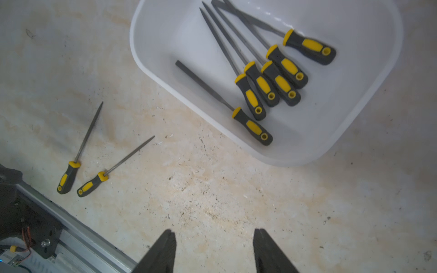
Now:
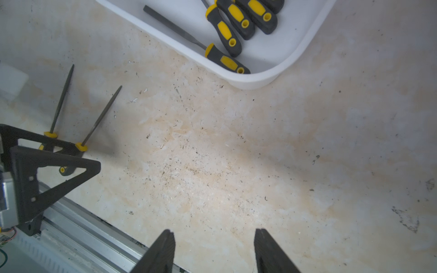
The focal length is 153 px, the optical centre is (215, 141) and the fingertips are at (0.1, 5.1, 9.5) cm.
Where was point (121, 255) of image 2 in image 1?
out of view
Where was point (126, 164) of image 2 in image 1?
[146, 201]
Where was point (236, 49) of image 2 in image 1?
[262, 115]
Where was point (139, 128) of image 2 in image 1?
[162, 169]
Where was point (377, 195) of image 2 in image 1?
[381, 259]
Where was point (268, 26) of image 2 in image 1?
[292, 101]
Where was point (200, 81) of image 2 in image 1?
[224, 135]
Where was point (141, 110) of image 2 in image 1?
[166, 153]
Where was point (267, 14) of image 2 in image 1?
[292, 92]
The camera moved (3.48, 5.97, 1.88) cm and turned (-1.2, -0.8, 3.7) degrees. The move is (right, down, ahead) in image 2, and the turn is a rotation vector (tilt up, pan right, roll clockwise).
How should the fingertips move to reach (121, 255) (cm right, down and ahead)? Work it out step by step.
In image 1: out of view, so can't triangulate
Depth by eye ≈ 24.2 cm
Right of the camera ≈ -14.9 cm
Down from the camera ≈ 16.7 cm
Offset = (right, down, depth) - fingertips = (-14.9, 16.7, 24.2) - (0.1, 5.1, 9.5) = (-15.0, 11.6, 14.7) cm
If I closed now, would that point be between the fingertips? no
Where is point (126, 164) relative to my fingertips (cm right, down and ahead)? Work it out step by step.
In image 1: (146, 201)
Lens distortion: small, but non-square pixels can throw off triangulation
Depth by eye ≈ 23.7 cm
Right of the camera ≈ -13.8 cm
Down from the camera ≈ 3.3 cm
Offset = (right, down, depth) - fingertips = (-13.8, 3.3, 23.7) - (0.1, 5.1, 9.5) = (-13.9, -1.8, 14.2) cm
If I closed now, would that point be between the fingertips? no
